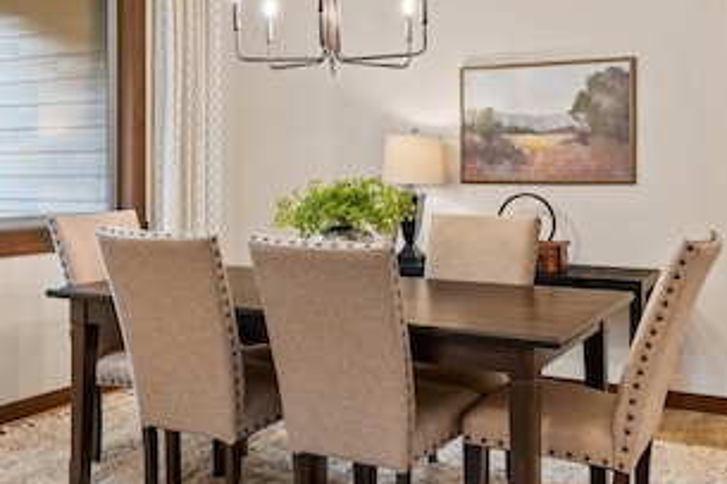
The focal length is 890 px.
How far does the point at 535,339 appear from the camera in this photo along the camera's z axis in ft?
7.73

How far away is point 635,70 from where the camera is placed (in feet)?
14.2

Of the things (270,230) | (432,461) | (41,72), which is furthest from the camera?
(270,230)

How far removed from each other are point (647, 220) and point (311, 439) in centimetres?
242

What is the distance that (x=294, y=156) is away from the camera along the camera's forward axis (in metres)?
5.42

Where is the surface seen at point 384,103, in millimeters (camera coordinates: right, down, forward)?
(124, -801, 5076)

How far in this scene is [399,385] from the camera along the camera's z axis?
2445mm

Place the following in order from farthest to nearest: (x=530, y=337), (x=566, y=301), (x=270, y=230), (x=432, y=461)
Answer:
(x=270, y=230) > (x=432, y=461) > (x=566, y=301) > (x=530, y=337)

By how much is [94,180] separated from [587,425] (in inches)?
126

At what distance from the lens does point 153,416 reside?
297cm

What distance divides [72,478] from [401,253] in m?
2.00

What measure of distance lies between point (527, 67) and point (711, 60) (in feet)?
2.94

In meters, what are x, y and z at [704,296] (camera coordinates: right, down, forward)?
(1.61, 0.25, 4.24)

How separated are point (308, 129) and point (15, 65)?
1735 millimetres

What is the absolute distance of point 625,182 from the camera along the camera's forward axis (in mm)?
4390

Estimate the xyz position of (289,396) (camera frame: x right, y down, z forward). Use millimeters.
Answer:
(-216, 449, 2633)

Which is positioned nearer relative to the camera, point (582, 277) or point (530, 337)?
point (530, 337)

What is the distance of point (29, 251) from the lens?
4.25 m

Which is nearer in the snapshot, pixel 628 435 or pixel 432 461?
pixel 628 435

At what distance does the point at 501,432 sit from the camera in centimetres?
257

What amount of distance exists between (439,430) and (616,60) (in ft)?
8.18

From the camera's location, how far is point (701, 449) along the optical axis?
3720mm

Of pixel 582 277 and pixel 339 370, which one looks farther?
pixel 582 277
